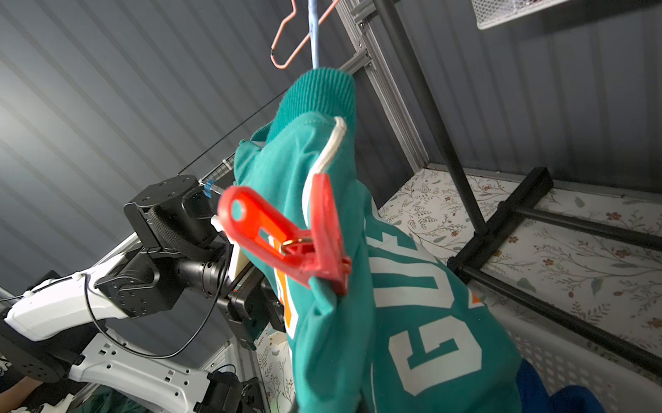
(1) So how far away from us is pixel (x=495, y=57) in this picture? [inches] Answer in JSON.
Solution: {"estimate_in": 21.3}
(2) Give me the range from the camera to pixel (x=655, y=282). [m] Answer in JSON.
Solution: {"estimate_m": 0.368}
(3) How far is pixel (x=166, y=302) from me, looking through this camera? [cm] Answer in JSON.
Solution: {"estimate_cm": 29.7}
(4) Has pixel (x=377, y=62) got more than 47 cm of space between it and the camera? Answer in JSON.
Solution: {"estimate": true}
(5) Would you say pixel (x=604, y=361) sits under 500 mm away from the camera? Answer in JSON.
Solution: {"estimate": true}
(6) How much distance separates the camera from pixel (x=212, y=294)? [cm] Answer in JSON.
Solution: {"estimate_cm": 27.9}
